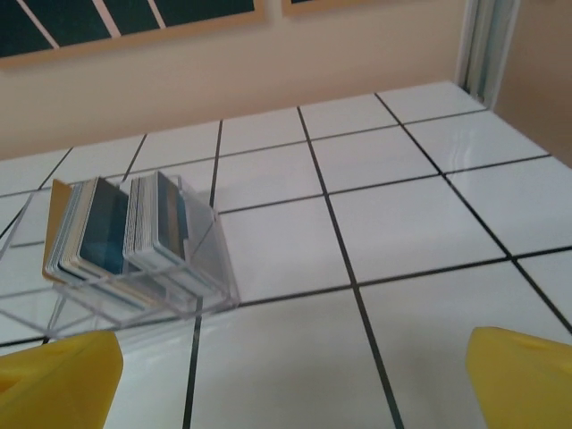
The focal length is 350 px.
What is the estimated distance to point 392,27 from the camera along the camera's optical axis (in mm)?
426

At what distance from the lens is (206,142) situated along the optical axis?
41.2cm

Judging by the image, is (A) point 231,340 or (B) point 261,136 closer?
(A) point 231,340

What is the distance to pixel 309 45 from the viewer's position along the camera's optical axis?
0.430m

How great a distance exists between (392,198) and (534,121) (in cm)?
21.4

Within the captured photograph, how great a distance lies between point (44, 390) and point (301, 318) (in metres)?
0.156

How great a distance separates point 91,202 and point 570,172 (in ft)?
1.148

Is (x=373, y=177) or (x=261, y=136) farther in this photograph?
(x=261, y=136)

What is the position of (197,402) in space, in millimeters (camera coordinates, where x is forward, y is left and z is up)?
(181, 45, -95)

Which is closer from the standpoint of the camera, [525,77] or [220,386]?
[220,386]

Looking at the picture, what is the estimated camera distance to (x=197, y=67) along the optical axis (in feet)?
1.425

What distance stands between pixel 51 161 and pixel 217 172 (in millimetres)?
238

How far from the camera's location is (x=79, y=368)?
77 millimetres

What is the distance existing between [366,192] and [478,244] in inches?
3.72

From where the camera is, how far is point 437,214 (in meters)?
0.262

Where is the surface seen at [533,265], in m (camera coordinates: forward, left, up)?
(0.215, -0.152, -0.029)

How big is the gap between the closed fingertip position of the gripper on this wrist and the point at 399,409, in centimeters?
10.4

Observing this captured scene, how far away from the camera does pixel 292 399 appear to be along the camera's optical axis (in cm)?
17.5

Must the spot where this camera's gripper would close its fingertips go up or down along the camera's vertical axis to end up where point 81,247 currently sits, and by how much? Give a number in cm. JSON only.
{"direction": "up", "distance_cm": 1.9}

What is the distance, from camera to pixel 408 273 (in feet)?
0.737

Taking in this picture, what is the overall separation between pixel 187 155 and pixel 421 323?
0.302 metres

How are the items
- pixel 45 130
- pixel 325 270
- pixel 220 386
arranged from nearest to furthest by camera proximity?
pixel 220 386 → pixel 325 270 → pixel 45 130

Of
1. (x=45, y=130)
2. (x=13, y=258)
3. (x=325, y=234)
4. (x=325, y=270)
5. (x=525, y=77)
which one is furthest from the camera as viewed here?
(x=45, y=130)

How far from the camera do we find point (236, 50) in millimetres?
427

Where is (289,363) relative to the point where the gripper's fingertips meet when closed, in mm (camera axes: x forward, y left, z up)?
(97, 0, -44)

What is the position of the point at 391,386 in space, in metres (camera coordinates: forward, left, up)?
(0.173, -0.052, -0.083)

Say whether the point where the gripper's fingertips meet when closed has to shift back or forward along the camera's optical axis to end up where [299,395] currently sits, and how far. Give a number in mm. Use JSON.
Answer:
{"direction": "forward", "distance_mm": 83}
